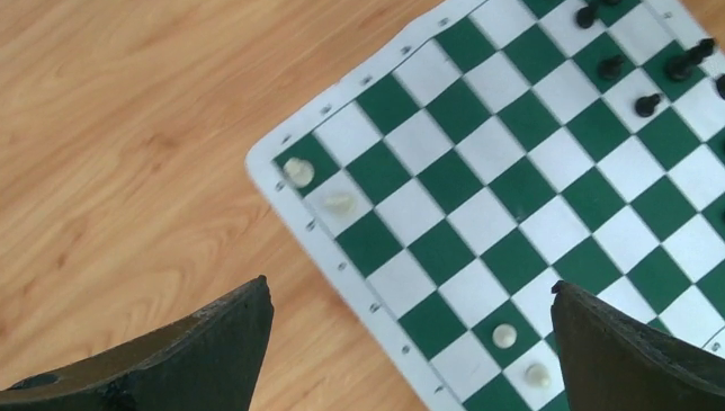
### quick q: the spot at pixel (501, 366) under 74 centimeters from the cam? Write 1 for yes and 0 for no.
1

### What is the depth value of the spot at pixel (448, 178) (cm)? A rough figure will do.
35 centimeters

### Tell me the distance between the camera and the spot at pixel (491, 403). (Unit: cm) A rough figure will do.
33 centimeters

